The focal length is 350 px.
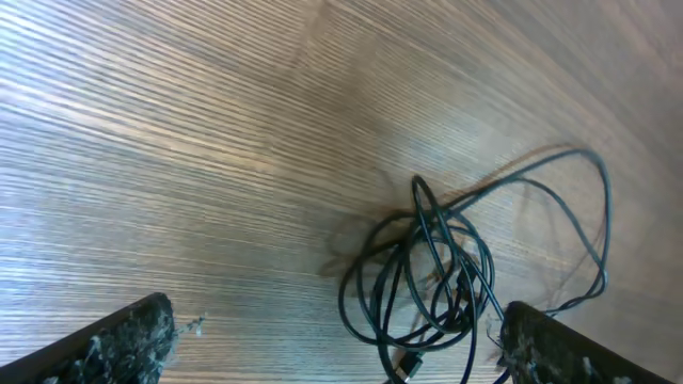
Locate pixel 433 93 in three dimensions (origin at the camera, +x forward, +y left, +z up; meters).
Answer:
(0.219, -0.058, 0.063)

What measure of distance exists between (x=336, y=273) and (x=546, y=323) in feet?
0.53

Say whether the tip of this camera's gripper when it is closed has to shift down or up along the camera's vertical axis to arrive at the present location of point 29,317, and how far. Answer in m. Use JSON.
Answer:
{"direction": "down", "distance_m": 0.024}

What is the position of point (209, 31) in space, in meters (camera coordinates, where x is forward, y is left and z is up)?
(0.156, 0.060, 0.073)

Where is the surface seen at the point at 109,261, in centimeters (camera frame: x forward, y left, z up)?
(16.6, 11.3, -3.3)

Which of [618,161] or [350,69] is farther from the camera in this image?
[618,161]

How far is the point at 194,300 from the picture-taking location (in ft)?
0.63

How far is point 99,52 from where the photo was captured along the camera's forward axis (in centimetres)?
14.1

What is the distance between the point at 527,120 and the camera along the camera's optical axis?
0.867 feet

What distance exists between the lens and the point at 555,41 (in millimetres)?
251

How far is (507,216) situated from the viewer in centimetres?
28.9

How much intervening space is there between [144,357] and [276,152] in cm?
12.1

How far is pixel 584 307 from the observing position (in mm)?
405

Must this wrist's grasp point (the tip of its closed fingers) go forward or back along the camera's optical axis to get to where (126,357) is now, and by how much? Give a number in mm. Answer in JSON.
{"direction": "back", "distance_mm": 19}

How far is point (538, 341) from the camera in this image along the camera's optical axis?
0.08 m

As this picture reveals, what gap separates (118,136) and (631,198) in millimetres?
471

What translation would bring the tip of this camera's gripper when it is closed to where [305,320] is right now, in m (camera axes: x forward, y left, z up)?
(0.134, 0.023, -0.051)

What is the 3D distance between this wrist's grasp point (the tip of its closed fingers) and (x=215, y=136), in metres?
0.12

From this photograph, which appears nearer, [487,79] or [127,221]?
[127,221]

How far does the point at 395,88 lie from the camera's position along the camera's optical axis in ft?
0.68

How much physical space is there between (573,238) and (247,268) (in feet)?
1.06

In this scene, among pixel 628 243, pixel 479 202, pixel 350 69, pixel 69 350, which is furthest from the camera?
pixel 628 243

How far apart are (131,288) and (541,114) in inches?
11.82

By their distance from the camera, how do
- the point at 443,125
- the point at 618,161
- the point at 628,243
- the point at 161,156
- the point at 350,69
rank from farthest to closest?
the point at 628,243, the point at 618,161, the point at 443,125, the point at 350,69, the point at 161,156

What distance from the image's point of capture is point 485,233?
0.926 ft

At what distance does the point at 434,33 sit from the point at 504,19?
5.8 cm

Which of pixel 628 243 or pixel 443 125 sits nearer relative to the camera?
pixel 443 125
